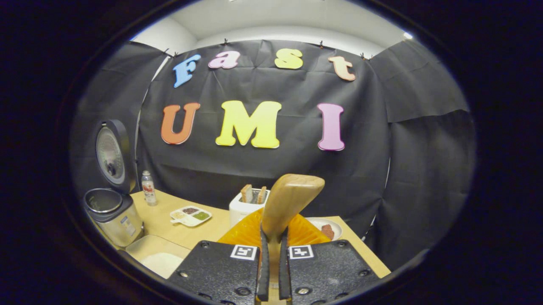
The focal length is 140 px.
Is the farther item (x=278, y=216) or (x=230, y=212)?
(x=230, y=212)

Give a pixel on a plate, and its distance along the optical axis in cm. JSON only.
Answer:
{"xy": [338, 230], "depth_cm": 39.0}

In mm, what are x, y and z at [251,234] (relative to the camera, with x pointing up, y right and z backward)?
(-67, -15, -86)

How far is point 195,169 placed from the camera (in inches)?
26.84

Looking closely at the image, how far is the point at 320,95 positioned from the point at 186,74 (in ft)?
3.122

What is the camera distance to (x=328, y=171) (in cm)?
70.5

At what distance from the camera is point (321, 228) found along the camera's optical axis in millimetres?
428

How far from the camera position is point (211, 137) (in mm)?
696

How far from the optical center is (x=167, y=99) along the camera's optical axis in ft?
2.207

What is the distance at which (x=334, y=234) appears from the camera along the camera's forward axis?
0.377 m

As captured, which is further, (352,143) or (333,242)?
(352,143)

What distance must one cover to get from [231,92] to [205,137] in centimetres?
33.4

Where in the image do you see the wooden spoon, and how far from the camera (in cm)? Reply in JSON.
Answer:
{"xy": [290, 199], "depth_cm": 8.1}

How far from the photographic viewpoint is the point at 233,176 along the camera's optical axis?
0.691 meters

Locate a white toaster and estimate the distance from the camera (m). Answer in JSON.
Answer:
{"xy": [246, 205], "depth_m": 0.358}

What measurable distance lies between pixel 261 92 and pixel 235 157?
0.443 meters

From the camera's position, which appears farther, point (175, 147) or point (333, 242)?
point (175, 147)

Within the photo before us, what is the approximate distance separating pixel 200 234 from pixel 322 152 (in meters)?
0.703

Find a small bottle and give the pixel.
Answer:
(147,188)

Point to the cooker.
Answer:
(112, 214)

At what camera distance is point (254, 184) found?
0.694 m

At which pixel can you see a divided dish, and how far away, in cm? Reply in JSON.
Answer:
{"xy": [191, 215], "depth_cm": 44.2}

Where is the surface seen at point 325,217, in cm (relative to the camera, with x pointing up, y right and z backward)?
(-34.2, 25.6, -56.0)
